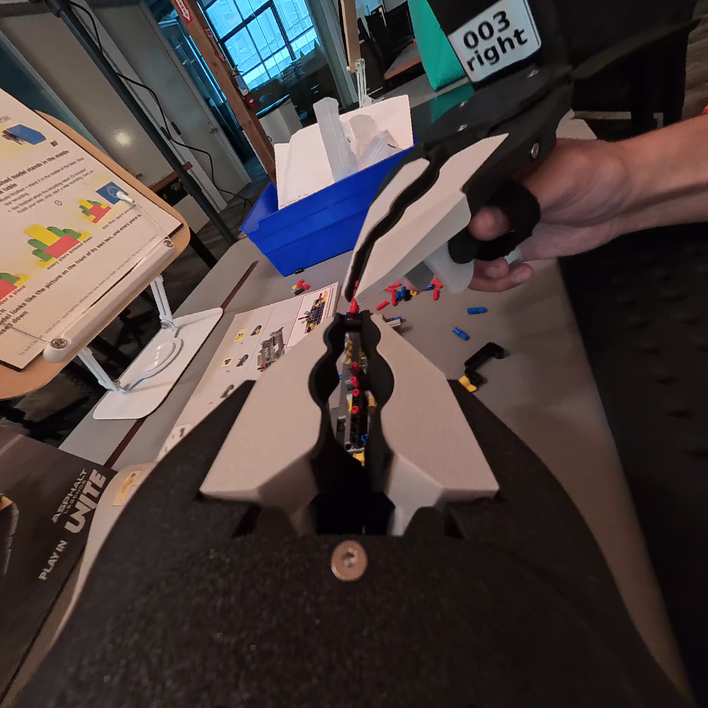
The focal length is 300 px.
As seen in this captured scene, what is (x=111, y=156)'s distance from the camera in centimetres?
340.7

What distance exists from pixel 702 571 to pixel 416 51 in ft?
10.125

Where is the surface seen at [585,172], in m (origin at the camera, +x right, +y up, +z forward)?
(0.120, 0.094, 0.154)

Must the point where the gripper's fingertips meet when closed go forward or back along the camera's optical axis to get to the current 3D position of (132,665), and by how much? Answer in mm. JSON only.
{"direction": "back", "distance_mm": 113}

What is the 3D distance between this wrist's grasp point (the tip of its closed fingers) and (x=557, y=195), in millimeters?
127

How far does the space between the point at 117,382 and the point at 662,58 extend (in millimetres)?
1252

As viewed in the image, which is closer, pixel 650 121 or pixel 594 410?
pixel 594 410

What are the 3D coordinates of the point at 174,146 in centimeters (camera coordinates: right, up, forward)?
(-250.7, 289.8, 414.3)

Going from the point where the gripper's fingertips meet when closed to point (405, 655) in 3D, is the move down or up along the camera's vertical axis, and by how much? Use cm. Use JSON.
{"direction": "down", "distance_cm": 5.5}

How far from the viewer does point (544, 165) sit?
0.500 feet

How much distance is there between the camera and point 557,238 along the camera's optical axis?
7.89 inches

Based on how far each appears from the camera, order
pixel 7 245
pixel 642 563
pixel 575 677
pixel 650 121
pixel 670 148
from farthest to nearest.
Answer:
pixel 650 121 > pixel 7 245 > pixel 670 148 > pixel 642 563 > pixel 575 677

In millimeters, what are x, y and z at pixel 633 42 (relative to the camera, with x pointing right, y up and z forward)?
(580, 645, 616)

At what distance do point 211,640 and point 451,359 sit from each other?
0.815ft

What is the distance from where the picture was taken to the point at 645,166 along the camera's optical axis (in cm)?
16.7

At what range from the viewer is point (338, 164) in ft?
1.259

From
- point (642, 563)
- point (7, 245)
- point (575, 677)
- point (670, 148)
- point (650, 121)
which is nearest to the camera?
point (575, 677)

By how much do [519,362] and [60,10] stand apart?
2.916ft

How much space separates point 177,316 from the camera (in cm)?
61.3

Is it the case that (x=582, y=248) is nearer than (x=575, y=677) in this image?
No

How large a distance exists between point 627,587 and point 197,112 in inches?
250.73

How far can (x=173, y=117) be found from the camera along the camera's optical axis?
4.169 metres

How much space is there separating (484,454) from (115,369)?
2328mm

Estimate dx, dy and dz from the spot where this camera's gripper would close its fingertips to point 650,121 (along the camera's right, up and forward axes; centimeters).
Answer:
(72.0, 55.0, 56.9)

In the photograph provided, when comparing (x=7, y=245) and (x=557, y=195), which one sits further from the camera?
(x=7, y=245)

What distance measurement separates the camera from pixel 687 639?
0.384 ft

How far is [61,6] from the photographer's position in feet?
1.618
